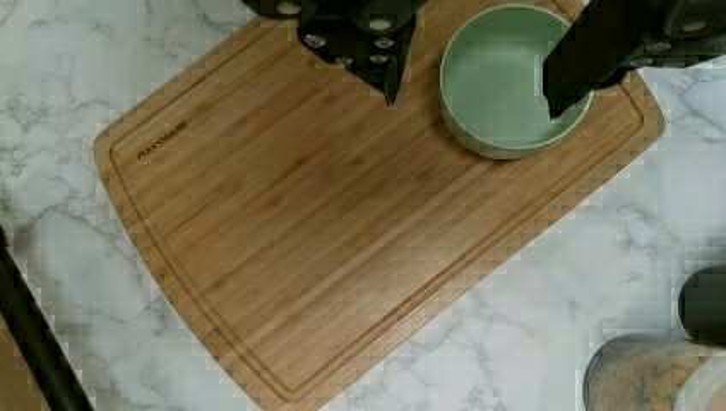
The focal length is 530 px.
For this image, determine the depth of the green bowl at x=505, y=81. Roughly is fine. 45 cm.
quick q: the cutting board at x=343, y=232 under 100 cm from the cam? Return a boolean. True
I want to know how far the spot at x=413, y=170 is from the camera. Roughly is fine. 44 cm.
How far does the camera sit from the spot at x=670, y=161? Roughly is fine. 45 cm.
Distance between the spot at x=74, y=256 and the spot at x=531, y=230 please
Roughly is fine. 39 cm.
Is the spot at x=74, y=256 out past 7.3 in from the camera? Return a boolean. True
